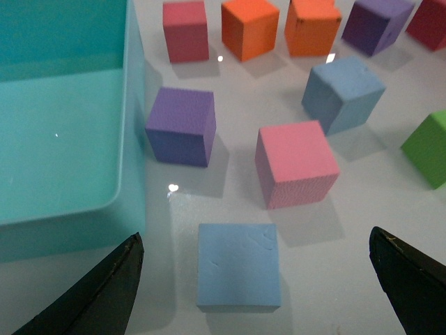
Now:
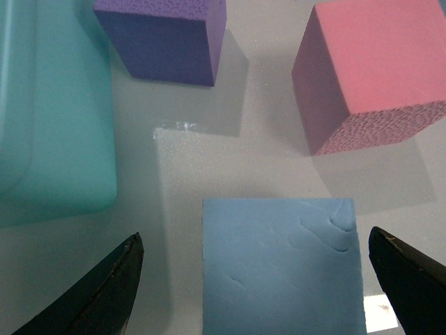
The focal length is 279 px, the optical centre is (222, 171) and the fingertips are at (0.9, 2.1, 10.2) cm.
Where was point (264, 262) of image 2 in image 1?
[229, 255]
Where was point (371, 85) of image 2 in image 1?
[286, 168]
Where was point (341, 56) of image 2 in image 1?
[272, 153]
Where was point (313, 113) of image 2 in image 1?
[264, 183]
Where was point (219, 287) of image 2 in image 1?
[206, 267]
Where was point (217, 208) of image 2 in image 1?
[206, 228]
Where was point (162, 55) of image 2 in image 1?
[177, 150]
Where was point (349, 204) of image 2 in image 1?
[273, 226]
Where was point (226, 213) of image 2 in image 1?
[210, 230]
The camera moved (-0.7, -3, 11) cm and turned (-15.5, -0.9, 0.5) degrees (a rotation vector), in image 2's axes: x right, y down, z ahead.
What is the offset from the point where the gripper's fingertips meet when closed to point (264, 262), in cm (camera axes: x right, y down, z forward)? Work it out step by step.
In image 1: (229, 255)
Lens distortion: small
With the camera's turn undone = (229, 255) rotated by (15.5, 0.9, -0.5) degrees = (233, 177)
Shift in y = 177 - 262 = -85 px
Pixels from centre = 177 - 171 = 6 px
Depth = (focal length * move down - pixels from centre * move ahead) / shift = (279 * (-3) - 6 * 11) / (-85) = (-837 - 66) / (-85) = -903 / (-85) = 10.6 cm
Right of the camera = (x - centre x) * depth / focal length = (264 - 222) * 10.6 / 279 = 1.6 cm
Down from the camera = (y - centre y) * depth / focal length = (262 - 171) * 10.6 / 279 = 3.5 cm
Offset = (right, down, depth) - fingertips = (1.6, 3.5, 10.6) - (0.9, 2.1, 10.2) = (0.7, 1.4, 0.4) cm
Would the fingertips close on that exact spot? maybe
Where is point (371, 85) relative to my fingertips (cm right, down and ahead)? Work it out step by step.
In image 1: (286, 168)
Lens distortion: small
With the camera's turn undone = (286, 168) rotated by (15.5, 0.9, -0.5) degrees = (293, 90)
Shift in x = 293 - 371 = -78 px
Pixels from centre = 293 - 222 = 71 px
Depth = (focal length * move right - pixels from centre * move ahead) / shift = (279 * (-0.7) - 71 * 11) / (-78) = (-195.3 - 781) / (-78) = -976.3 / (-78) = 12.5 cm
Right of the camera = (x - centre x) * depth / focal length = (371 - 222) * 12.5 / 279 = 6.7 cm
Down from the camera = (y - centre y) * depth / focal length = (85 - 171) * 12.5 / 279 = -3.9 cm
Offset = (right, down, depth) - fingertips = (6.7, -3.9, 12.5) - (0.9, 2.1, 10.2) = (5.8, -6.0, 2.3) cm
Would the fingertips close on that exact spot? no
